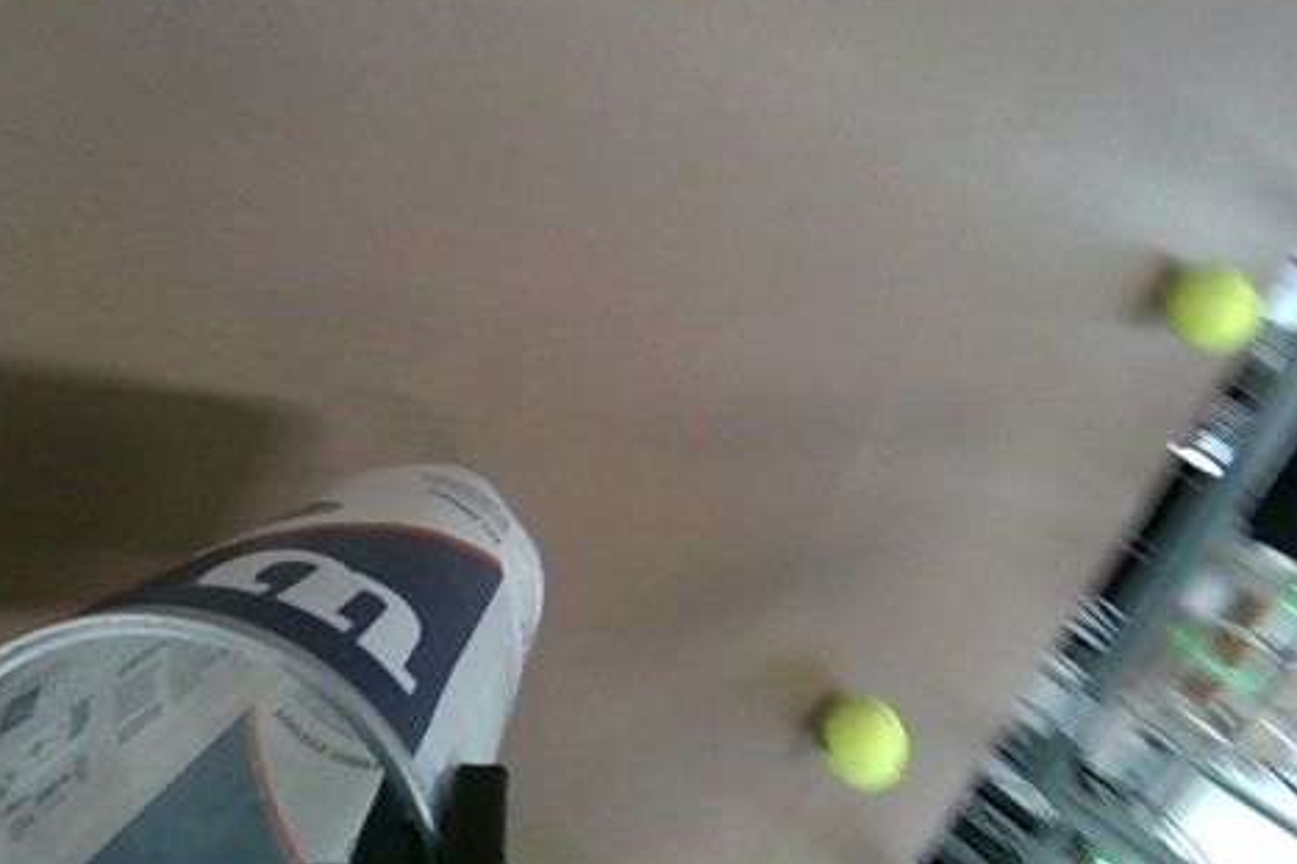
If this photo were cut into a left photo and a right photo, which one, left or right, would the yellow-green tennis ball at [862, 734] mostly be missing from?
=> left
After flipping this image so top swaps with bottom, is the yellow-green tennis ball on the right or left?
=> right
